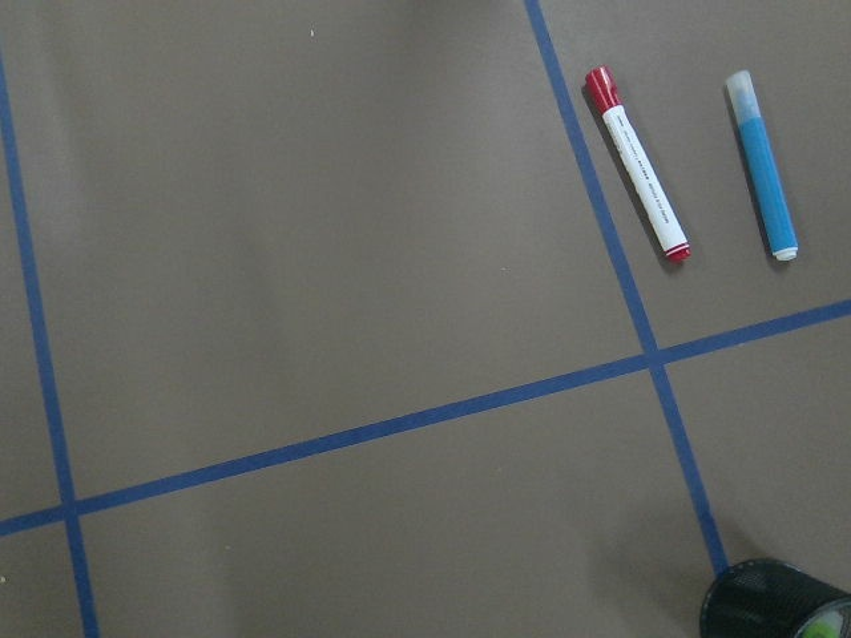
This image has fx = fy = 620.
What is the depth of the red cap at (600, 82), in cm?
45.4
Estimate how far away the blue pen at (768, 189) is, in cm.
43.3
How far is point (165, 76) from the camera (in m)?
0.458
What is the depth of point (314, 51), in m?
0.455
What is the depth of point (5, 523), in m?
0.414
